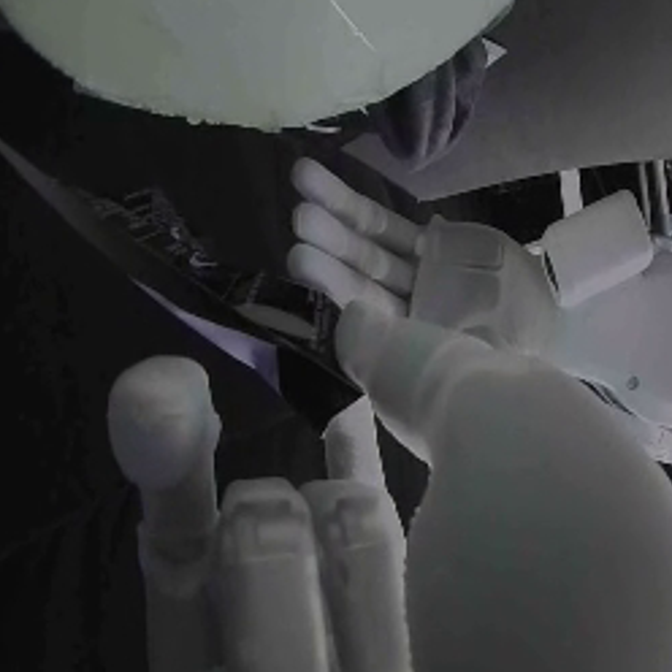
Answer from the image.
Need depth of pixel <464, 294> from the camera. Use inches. 8.7 in
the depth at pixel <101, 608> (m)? 0.428 m
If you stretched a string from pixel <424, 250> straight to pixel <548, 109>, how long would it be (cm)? 30.7 cm
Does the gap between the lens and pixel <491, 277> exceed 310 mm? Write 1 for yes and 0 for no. 0
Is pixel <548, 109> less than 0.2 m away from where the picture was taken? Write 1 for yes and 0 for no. 0
